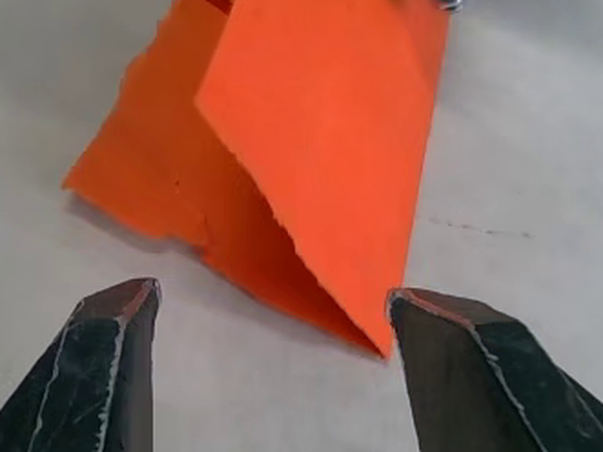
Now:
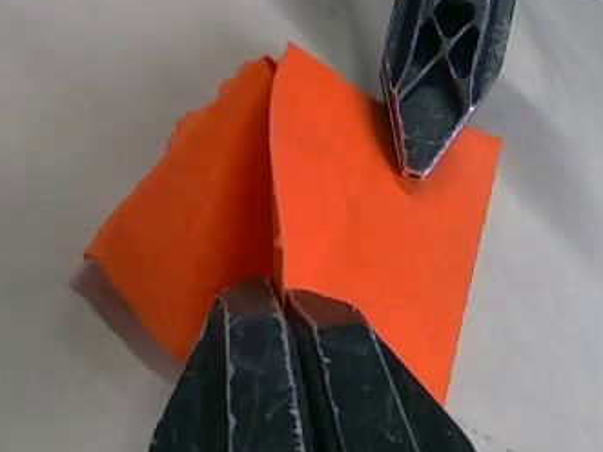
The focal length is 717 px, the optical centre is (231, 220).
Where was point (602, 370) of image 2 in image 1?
[601, 142]
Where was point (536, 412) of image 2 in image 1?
[521, 194]
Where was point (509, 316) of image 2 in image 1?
[478, 122]
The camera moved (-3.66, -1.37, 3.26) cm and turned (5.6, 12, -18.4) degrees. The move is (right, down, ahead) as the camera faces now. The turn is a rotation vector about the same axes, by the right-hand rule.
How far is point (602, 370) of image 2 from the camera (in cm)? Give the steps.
Same point in image 1: (601, 142)
Lens distortion: small
Corrected for the turn = (601, 142) rotated by (-5.6, -12, 18.4) degrees = (424, 303)
Shift in x = 424 - 602 = -178 px
Pixels from centre = 424 - 231 = 193 px
Depth = (focal length * move right - pixels from centre * move ahead) / shift = (717 * (-3.66) - 193 * 3.26) / (-178) = (-2624.22 - 629.18) / (-178) = -3253.4 / (-178) = 18.3 cm
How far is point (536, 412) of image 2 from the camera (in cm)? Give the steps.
Same point in image 1: (521, 194)
Lens distortion: small
Corrected for the turn = (521, 194) rotated by (-5.6, -12, 18.4) degrees = (344, 328)
Shift in x = 344 - 536 = -192 px
Pixels from centre = 344 - 231 = 113 px
Depth = (focal length * move right - pixels from centre * move ahead) / shift = (717 * (-3.66) - 113 * 3.26) / (-192) = (-2624.22 - 368.38) / (-192) = -2992.6 / (-192) = 15.6 cm
